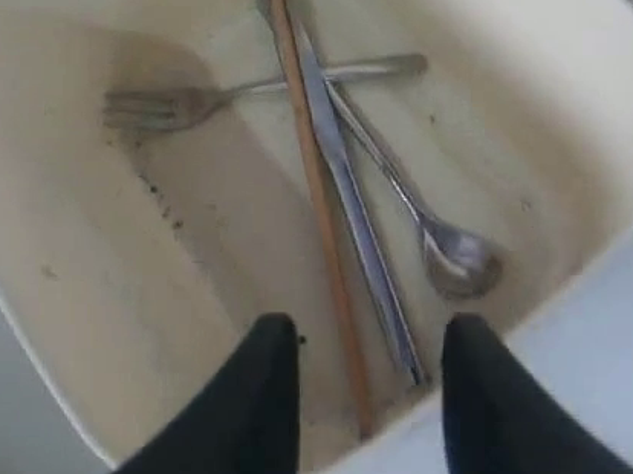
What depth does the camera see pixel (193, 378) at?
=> 28.0 centimeters
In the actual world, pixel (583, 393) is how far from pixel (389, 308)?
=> 8.5 centimeters
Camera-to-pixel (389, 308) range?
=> 32.4 centimeters
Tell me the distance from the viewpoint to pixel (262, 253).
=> 35.0 centimeters
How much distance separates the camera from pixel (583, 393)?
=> 30.3 centimeters
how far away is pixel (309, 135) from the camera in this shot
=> 34.7 centimeters
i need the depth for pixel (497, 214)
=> 32.8 centimeters
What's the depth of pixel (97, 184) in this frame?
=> 34.3 centimeters
